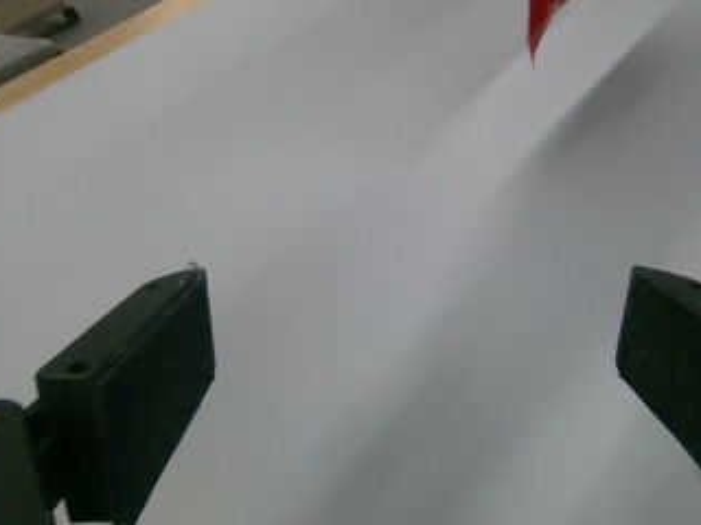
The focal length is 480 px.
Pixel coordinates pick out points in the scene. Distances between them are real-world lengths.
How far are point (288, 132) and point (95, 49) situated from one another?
25.1 cm

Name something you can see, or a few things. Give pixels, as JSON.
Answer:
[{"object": "red packet", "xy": [539, 25]}]

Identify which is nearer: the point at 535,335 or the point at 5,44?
the point at 535,335

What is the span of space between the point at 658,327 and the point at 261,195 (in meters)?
0.193

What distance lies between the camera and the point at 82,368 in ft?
0.216

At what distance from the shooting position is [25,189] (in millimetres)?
277

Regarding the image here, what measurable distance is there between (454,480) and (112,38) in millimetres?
440

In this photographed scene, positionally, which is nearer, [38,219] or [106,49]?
[38,219]

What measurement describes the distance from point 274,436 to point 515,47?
25.6 cm

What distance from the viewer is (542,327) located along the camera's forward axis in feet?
0.577

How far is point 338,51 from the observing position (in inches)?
12.20

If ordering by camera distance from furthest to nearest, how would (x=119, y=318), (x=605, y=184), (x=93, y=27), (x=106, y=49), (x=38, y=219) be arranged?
1. (x=93, y=27)
2. (x=106, y=49)
3. (x=38, y=219)
4. (x=605, y=184)
5. (x=119, y=318)

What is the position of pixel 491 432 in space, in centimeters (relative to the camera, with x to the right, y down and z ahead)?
(4.7, 5.7, 15.7)

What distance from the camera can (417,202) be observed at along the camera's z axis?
0.730ft

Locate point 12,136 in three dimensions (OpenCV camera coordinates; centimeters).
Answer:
(-21.9, -8.1, 31.1)

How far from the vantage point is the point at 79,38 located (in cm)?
169.3

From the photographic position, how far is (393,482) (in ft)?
0.503

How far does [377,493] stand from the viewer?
15.2 cm
